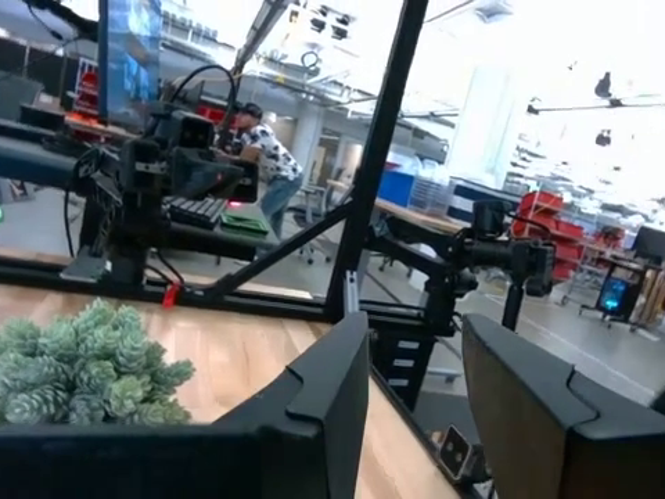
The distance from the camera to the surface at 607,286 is 4.52 m.
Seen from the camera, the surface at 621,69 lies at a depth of 4.24 m.
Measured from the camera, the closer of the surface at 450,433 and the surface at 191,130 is the surface at 450,433.
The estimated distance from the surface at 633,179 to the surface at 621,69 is 1.11 m.
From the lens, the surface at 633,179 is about 4.38 m away.
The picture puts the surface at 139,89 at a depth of 1.23 m.
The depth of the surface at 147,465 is 0.04 m.
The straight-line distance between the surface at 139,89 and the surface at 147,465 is 1.36 m.
